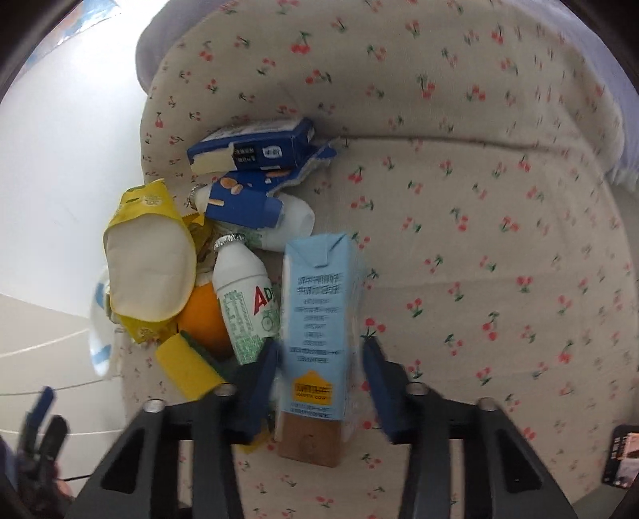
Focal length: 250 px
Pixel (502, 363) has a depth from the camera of 0.13 meters.
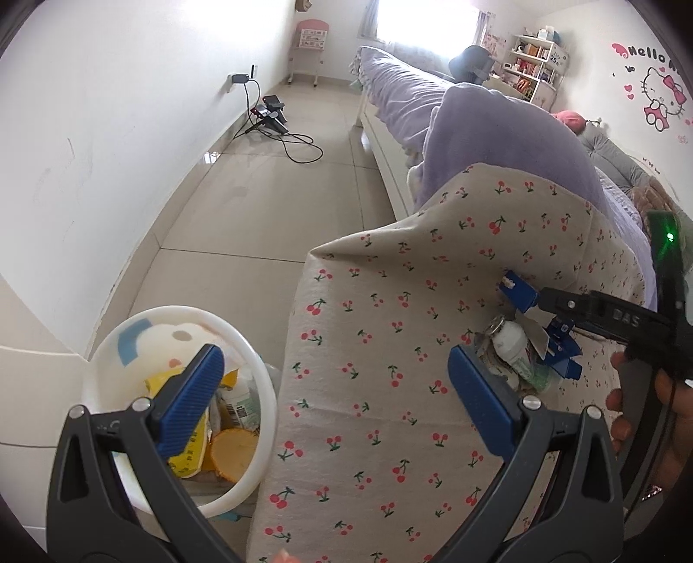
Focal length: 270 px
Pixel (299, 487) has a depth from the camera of 0.13 meters.
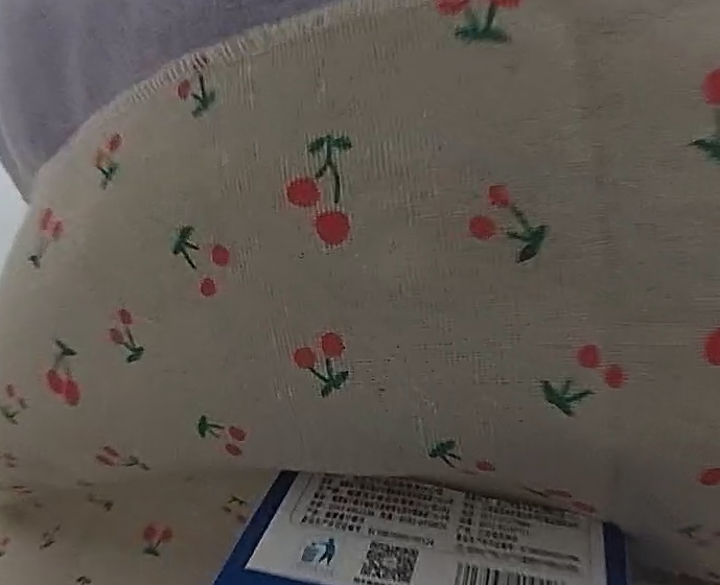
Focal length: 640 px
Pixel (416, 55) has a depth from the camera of 0.10 meters.
